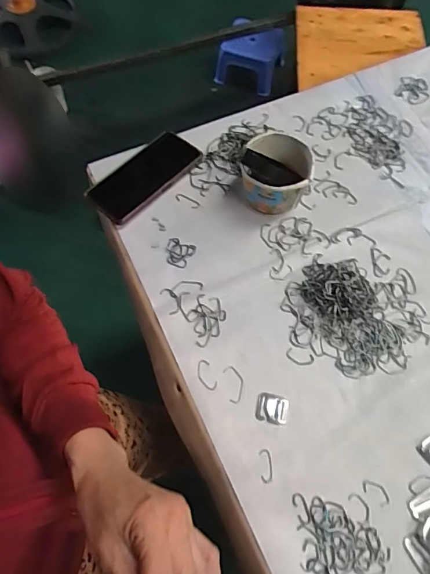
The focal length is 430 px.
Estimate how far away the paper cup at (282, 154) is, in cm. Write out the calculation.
Edges: (276, 132), (276, 215)
True size ≈ 11.3 cm
Size in the image = 215 - 132 = 83 px
Distance = focal length * true size / size in the image = 430 * 11.3 / 83 = 58.5 cm
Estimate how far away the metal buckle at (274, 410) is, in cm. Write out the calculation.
Edges: (256, 406), (287, 412)
True size ≈ 3.8 cm
Size in the image = sqrt((287 - 256)^2 + (412 - 406)^2) = 32 px
Distance = focal length * true size / size in the image = 430 * 3.8 / 32 = 51.1 cm
